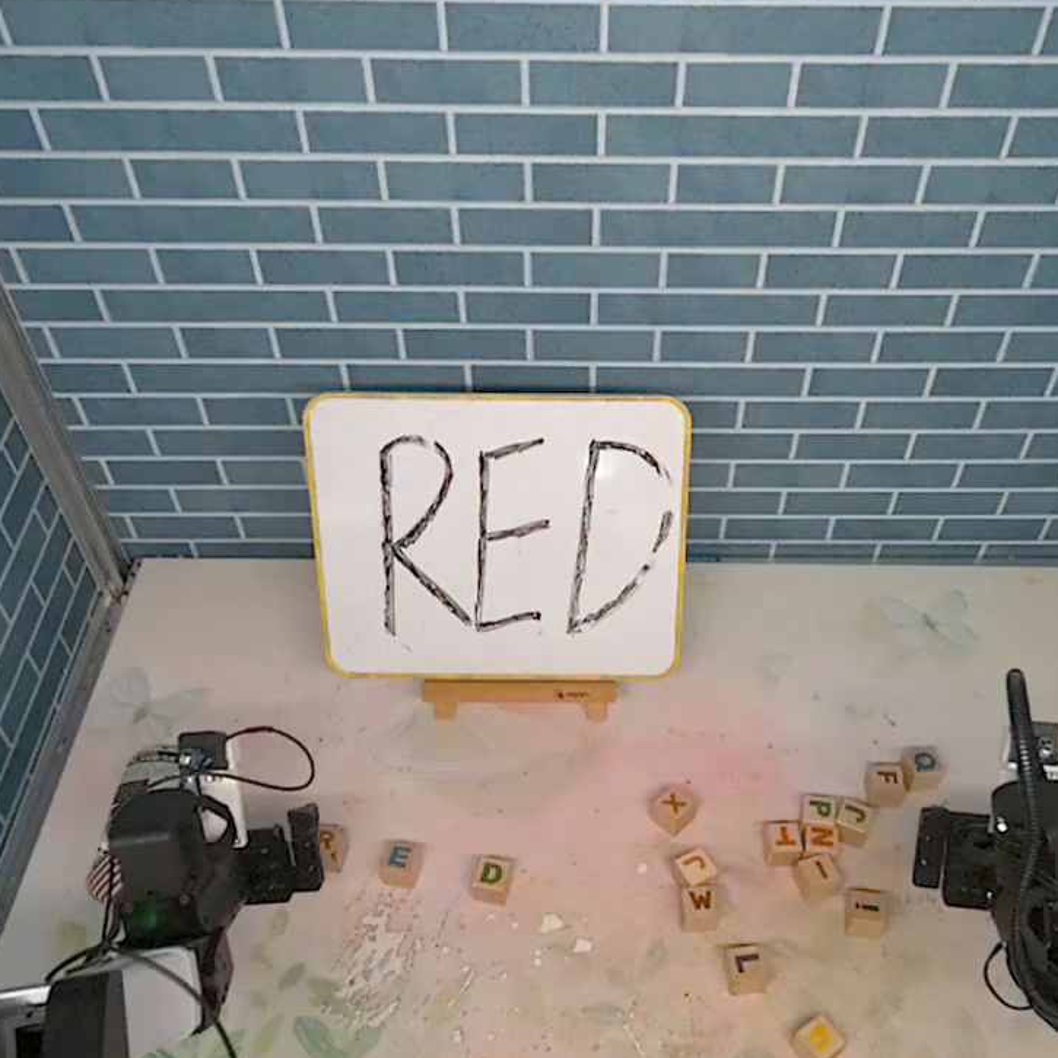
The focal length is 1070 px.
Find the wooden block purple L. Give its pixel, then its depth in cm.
(747, 966), 90.1 cm
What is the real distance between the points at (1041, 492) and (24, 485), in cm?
108.8
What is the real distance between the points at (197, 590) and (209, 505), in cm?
10.0
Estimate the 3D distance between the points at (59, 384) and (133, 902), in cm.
61.0
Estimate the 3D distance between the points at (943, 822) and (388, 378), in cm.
67.2
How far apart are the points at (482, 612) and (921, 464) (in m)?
0.510
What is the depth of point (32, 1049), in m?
0.502
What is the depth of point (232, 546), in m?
1.254
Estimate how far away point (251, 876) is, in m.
0.840
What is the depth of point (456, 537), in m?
1.012
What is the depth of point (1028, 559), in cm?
127.3
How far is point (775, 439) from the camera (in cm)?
113.8
